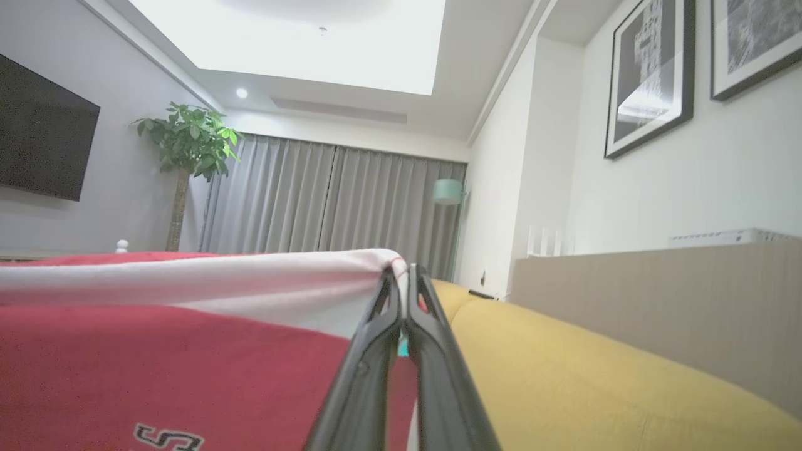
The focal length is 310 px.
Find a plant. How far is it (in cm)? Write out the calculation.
Position in the image: (190, 135)
Edge pixels: (181, 169), (193, 107)
Apparent size = sqrt((193 - 181)^2 + (169 - 107)^2) = 63 px
Physical size ≈ 58.9 cm
Distance from the camera = focal length * physical size / apparent size = 310 * 58.9 / 63 = 289.8 cm
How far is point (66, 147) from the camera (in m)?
1.972
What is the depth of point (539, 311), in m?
1.254
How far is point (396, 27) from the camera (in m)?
2.085
